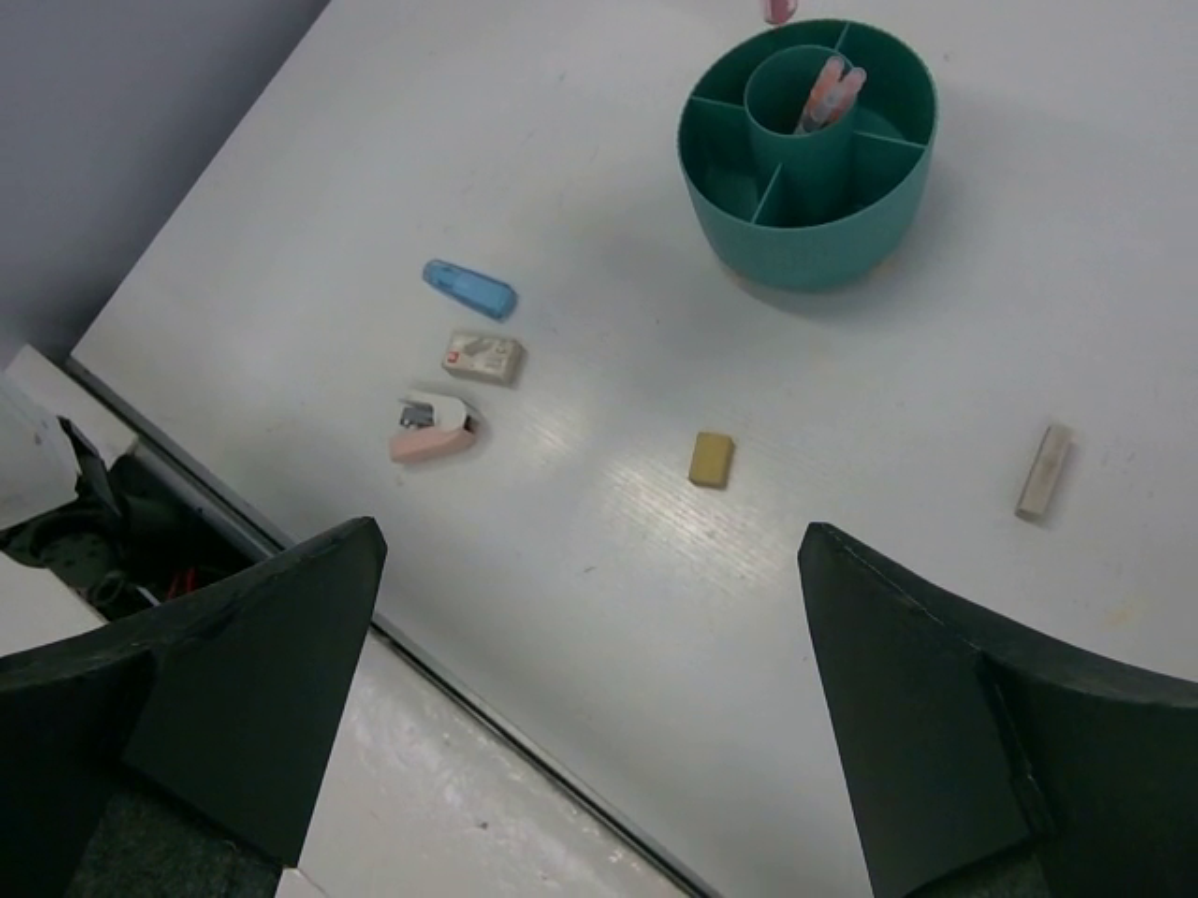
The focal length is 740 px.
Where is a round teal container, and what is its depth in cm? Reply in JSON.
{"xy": [800, 210], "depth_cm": 46.1}
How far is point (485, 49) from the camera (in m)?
0.649
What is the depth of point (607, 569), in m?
0.482
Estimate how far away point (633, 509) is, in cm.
48.8
